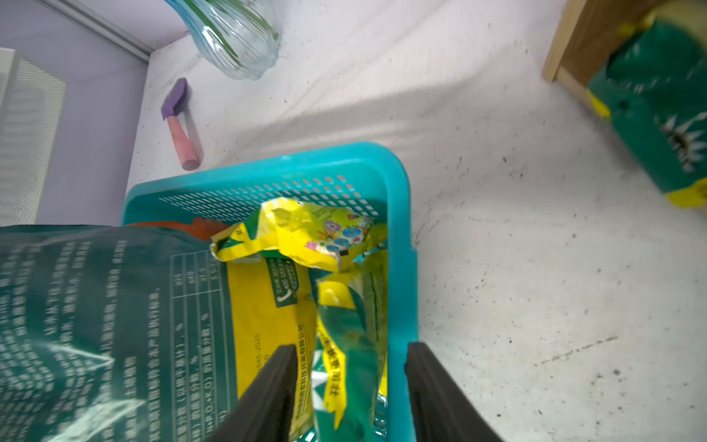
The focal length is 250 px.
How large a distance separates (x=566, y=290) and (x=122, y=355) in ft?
1.00

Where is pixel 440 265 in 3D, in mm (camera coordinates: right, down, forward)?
(83, 41, 226)

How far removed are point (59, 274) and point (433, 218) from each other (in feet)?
0.91

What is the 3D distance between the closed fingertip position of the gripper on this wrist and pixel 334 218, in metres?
0.12

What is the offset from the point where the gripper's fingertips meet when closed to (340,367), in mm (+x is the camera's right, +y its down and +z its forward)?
(-4, 8, 8)

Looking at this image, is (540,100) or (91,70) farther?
(91,70)

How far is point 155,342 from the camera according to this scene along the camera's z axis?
16.1cm

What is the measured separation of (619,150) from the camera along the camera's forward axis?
180 mm

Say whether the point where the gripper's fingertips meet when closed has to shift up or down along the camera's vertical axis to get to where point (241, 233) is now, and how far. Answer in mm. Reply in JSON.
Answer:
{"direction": "up", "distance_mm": 38}

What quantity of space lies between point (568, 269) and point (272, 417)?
0.720 feet

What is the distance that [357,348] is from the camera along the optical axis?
111mm

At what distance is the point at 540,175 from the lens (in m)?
0.20

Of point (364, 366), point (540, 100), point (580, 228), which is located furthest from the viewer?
point (540, 100)

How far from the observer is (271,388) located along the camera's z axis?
0.07 m

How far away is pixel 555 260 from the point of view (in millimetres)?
189

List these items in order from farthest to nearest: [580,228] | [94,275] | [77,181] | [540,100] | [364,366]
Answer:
[77,181] → [540,100] → [580,228] → [94,275] → [364,366]

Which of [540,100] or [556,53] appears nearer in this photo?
[556,53]

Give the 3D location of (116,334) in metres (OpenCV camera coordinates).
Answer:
(-0.145, 0.068, 0.154)

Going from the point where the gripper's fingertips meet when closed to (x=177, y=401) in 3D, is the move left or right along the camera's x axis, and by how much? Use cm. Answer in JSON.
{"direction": "left", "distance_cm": 11.2}

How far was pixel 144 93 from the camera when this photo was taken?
0.57 meters

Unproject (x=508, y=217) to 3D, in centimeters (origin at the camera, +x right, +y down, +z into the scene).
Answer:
(13.3, 0.0, 20.7)

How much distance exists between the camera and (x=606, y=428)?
16.6 cm

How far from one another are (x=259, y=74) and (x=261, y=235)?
0.28 meters

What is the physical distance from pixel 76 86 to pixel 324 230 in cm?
66.6

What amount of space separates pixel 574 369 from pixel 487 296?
2.66 inches

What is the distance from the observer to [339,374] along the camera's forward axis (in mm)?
103

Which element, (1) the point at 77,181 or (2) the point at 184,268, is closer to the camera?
(2) the point at 184,268
